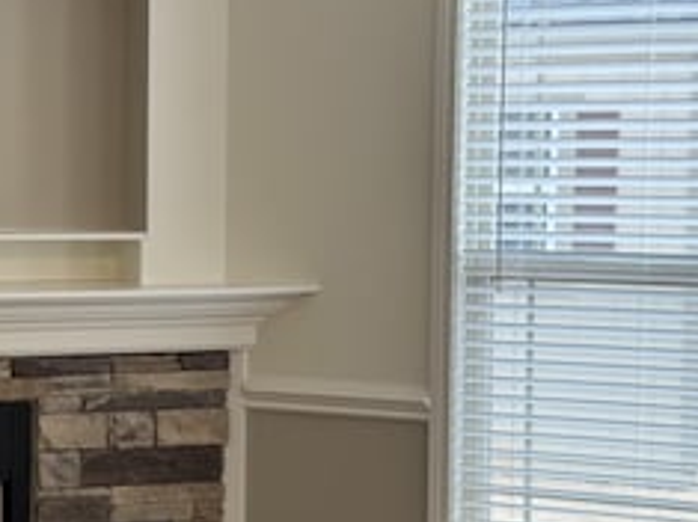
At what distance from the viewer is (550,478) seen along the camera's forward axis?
13.8 feet

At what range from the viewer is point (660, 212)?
161 inches

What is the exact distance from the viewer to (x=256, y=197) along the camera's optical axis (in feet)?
14.5

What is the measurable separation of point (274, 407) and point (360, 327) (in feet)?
1.00

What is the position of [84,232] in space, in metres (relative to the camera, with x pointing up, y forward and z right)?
(0.07, 4.31, -0.66)

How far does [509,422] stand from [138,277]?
0.97 metres

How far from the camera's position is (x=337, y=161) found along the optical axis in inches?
171

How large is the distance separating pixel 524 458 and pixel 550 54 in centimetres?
95

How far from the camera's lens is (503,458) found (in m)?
4.24

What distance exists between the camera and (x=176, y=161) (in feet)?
14.3

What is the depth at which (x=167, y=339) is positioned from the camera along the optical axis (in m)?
4.27

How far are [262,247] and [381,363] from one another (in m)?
0.43

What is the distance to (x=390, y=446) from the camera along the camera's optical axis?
14.1ft

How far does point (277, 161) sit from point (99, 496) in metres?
0.95

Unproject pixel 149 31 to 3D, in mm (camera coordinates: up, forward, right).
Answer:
(569, 4309, -491)

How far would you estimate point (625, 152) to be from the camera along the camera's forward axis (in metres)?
4.11

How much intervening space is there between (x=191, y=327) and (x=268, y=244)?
301 millimetres

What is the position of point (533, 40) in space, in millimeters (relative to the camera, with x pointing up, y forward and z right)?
(515, 4165, 425)
